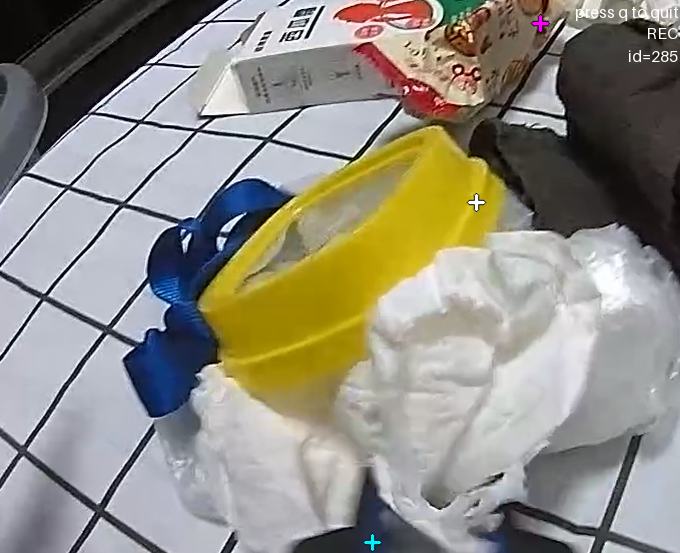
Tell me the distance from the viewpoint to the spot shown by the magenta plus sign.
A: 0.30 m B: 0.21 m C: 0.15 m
B
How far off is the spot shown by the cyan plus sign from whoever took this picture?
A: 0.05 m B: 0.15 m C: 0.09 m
C
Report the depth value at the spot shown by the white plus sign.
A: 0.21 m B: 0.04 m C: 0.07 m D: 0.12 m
D
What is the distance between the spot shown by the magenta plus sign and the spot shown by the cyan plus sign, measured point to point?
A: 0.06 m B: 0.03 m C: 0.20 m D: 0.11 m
C
